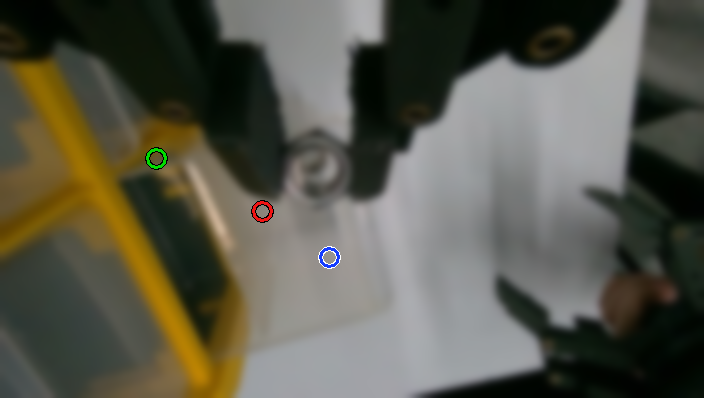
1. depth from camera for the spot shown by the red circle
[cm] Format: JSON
{"result_cm": 29.0}
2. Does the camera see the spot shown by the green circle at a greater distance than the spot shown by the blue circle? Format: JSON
{"result": false}
